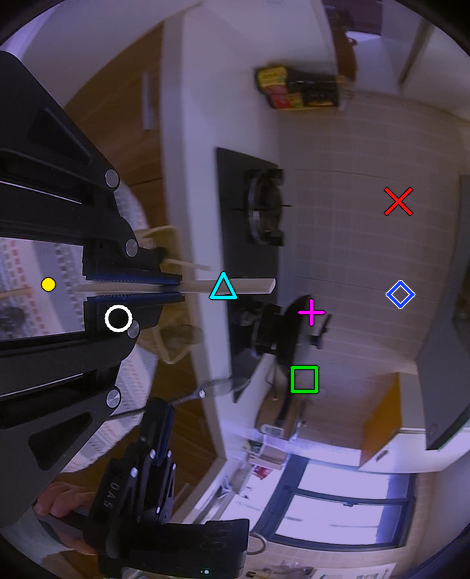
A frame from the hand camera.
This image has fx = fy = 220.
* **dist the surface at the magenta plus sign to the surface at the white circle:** 70.6 cm.
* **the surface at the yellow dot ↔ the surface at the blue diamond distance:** 109.3 cm.
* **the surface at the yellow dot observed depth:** 24.5 cm.
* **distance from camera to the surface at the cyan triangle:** 11.5 cm.
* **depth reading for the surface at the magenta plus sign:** 70.4 cm.
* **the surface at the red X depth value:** 60.3 cm.
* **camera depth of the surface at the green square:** 115.6 cm.
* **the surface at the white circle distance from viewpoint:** 7.4 cm.
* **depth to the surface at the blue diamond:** 73.1 cm.
